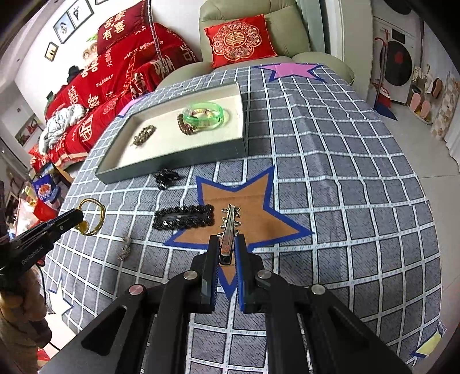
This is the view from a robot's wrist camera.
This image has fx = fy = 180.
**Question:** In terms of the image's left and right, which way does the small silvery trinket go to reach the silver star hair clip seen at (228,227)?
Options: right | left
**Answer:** right

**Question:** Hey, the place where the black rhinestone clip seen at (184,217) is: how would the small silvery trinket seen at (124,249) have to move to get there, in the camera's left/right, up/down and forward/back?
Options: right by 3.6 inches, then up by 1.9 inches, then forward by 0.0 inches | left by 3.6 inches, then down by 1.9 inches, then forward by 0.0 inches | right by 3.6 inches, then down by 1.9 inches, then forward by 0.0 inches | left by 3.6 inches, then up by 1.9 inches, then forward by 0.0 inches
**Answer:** right by 3.6 inches, then up by 1.9 inches, then forward by 0.0 inches

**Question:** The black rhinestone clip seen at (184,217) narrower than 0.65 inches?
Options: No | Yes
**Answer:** No

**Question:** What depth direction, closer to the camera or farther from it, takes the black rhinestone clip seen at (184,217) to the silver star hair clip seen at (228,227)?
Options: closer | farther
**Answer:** closer

